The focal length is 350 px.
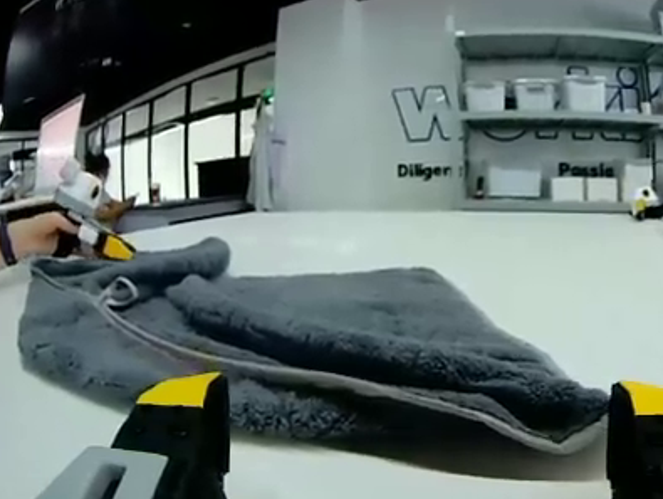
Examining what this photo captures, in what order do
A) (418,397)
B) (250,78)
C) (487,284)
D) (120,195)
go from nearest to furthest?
(418,397)
(487,284)
(250,78)
(120,195)

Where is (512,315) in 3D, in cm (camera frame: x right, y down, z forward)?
(13.8, 5.3, 24.7)

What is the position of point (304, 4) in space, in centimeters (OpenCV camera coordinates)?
(-36.5, -220.0, 269.7)

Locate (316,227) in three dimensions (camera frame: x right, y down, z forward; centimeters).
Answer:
(-3.6, -5.1, 84.5)

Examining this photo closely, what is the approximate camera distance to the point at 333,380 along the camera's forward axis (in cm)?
15.3

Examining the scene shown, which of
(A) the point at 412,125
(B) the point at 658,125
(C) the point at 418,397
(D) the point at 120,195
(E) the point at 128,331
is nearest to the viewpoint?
(C) the point at 418,397

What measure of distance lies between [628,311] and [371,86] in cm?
290.8

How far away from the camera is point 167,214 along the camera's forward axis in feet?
7.783

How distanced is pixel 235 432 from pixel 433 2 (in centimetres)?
320.0

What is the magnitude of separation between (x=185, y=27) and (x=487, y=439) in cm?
382.7

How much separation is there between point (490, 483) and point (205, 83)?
509.0 cm

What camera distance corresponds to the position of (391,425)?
138mm

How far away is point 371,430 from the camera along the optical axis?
0.456 feet

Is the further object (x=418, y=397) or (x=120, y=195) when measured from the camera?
(x=120, y=195)

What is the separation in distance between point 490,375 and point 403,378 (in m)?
0.041

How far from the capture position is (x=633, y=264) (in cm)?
32.0

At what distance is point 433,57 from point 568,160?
1345mm

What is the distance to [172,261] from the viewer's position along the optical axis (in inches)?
14.16

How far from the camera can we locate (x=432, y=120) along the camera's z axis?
2577mm

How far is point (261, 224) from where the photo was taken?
1009mm

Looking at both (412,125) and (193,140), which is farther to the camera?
(193,140)

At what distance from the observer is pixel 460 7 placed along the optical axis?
2.279m

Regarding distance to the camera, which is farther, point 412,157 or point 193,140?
point 193,140
